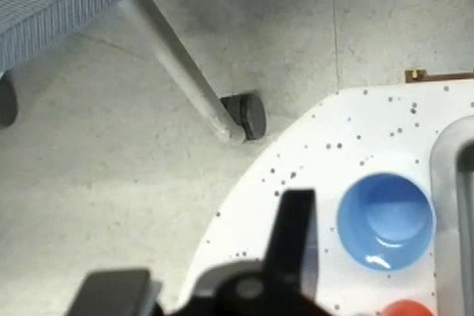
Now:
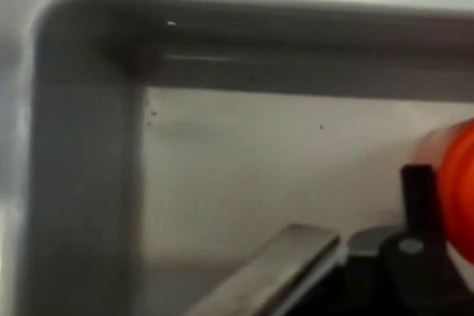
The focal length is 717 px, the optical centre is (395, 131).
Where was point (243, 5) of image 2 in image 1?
out of view
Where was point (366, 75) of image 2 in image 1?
out of view
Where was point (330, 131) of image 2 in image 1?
out of view
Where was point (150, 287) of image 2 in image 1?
out of view
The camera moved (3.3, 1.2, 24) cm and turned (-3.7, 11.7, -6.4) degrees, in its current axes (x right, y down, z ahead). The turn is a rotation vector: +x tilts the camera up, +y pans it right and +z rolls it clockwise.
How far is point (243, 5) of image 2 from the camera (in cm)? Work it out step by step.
In image 1: out of view, so can't triangulate
Estimated depth ≈ 17.1 cm
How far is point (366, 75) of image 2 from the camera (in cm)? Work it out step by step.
In image 1: out of view, so can't triangulate
Estimated depth ≈ 22.9 cm
